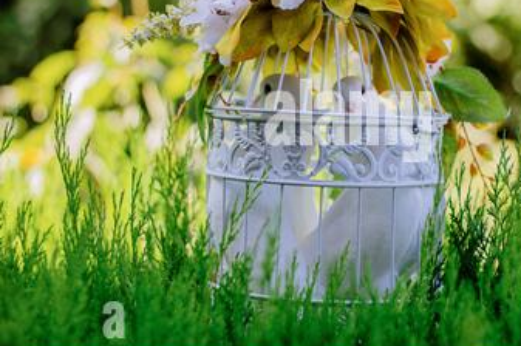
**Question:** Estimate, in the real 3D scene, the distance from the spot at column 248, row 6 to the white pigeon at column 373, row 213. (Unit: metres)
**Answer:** Roughly 0.238 m

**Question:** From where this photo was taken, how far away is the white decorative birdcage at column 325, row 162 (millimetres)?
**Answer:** Roughly 1310 mm

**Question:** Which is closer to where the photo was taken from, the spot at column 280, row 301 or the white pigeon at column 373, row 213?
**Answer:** The spot at column 280, row 301

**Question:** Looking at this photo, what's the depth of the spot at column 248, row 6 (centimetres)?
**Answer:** Roughly 131.7 cm

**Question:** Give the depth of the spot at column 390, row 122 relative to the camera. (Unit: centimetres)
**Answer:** Roughly 132.5 cm

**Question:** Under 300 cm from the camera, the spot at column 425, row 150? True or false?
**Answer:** True

